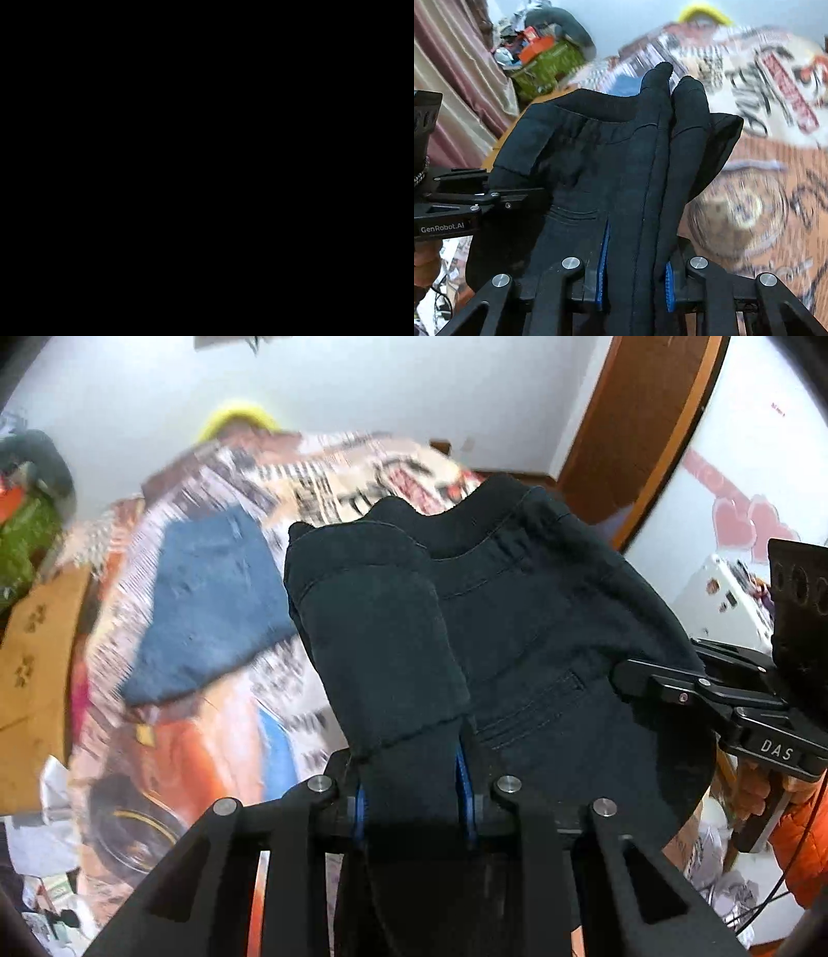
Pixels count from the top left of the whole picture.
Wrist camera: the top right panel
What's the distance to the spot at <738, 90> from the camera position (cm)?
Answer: 40.6 cm from the camera.
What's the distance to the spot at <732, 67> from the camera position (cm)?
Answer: 49.2 cm from the camera.
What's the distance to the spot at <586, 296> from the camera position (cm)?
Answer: 6.4 cm from the camera.
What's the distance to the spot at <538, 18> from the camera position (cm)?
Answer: 137.1 cm from the camera.
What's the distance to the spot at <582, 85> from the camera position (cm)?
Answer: 102.2 cm from the camera.
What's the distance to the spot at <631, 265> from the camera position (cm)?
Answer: 8.2 cm from the camera.
